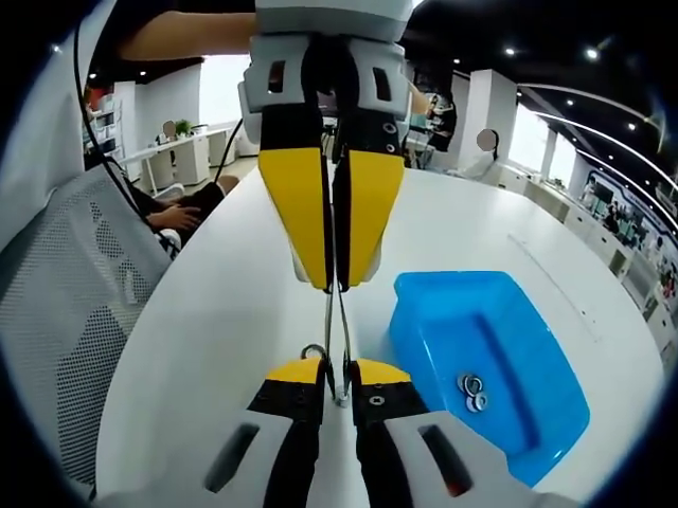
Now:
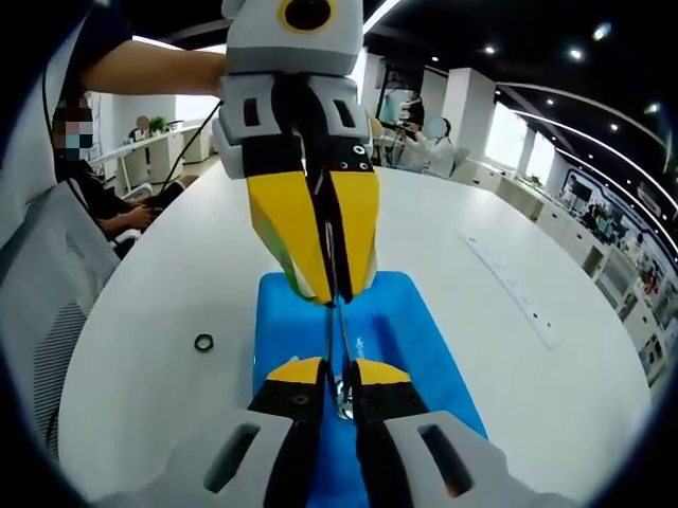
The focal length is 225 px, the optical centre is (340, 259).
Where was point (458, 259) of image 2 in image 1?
[519, 262]
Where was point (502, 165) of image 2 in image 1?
[526, 168]
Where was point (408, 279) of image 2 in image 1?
[510, 278]
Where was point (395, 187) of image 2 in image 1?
[446, 191]
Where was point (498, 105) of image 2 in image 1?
[519, 106]
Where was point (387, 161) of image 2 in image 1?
[417, 164]
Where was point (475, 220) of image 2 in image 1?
[521, 225]
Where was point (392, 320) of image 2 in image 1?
[492, 317]
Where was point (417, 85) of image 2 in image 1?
[446, 89]
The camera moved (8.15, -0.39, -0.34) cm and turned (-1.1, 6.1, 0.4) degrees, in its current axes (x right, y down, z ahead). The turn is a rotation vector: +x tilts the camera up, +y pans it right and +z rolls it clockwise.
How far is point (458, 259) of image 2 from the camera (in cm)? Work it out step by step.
Same point in image 1: (519, 262)
Lens distortion: too large to triangulate
Depth ≈ 32.4 cm
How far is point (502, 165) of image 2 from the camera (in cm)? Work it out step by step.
Same point in image 1: (526, 168)
Lens distortion: too large to triangulate
Depth ≈ 377.0 cm
